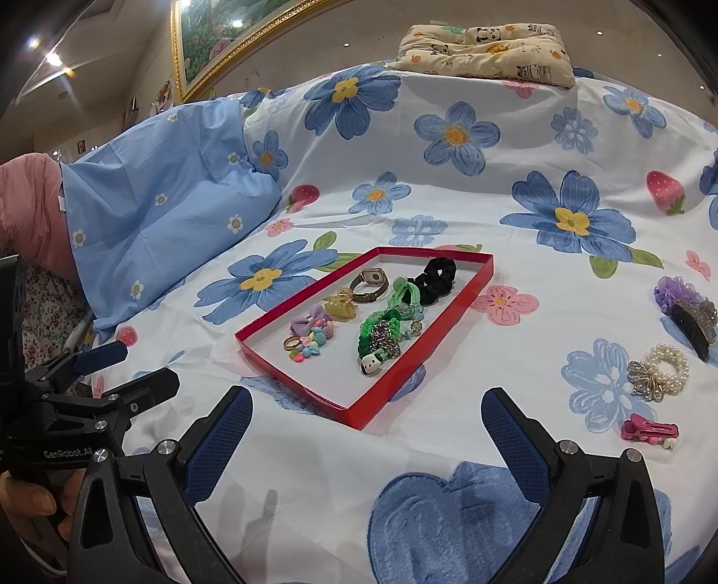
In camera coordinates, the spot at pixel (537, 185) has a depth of 17.4 inches.
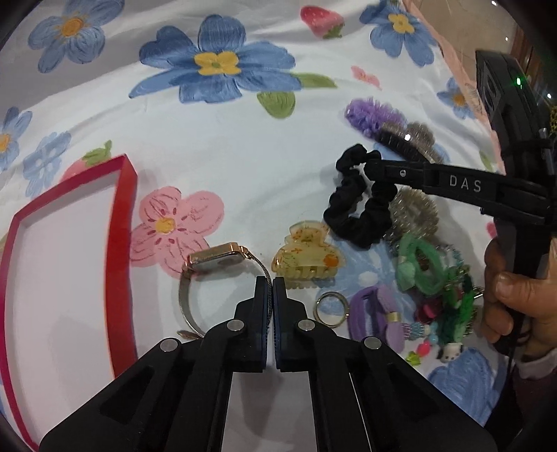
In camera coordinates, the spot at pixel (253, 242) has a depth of 5.7 inches.
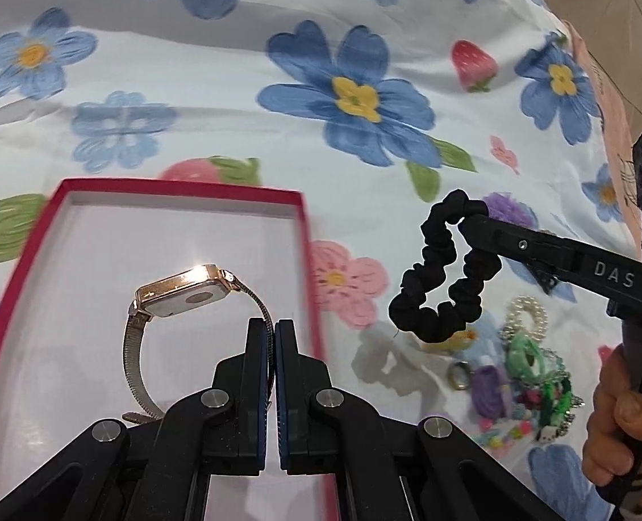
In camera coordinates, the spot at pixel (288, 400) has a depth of 3.2 inches.
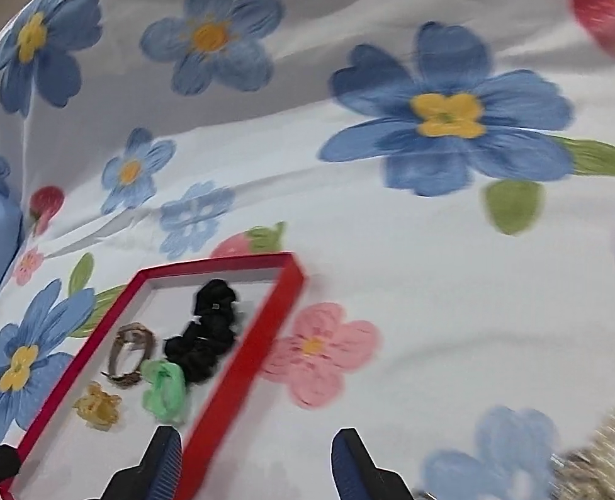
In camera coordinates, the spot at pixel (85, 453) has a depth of 9.8 inches.
